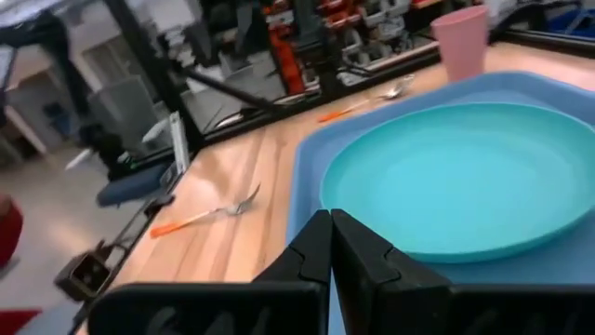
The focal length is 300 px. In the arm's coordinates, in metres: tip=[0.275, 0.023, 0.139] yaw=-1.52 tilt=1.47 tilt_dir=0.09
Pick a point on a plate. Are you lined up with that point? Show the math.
Plate: at (455, 177)
Where the gripper would land if lowered straight down: below the image
Gap right in the image: about 0.117 m
Gap up in the image: about 0.199 m
Image right, in the arm's axes = (cos(yaw), sin(yaw)) = (cos(-1.52), sin(-1.52)) = (0.051, -0.999)
Image up, in the arm's axes = (-sin(yaw), cos(yaw)) = (0.999, 0.051)
Move = gap right * image right + gap up * image up = 0.117 * (0.051, -0.999) + 0.199 * (0.999, 0.051) = (0.205, -0.107) m
New position = tip + move = (0.275, 0.023) + (0.205, -0.107) = (0.480, -0.084) m
Distance to move = sqrt(0.205^2 + (-0.107)^2) = 0.231 m
Lined up (within 0.02 m)? 0.231 >= 0.02, so no
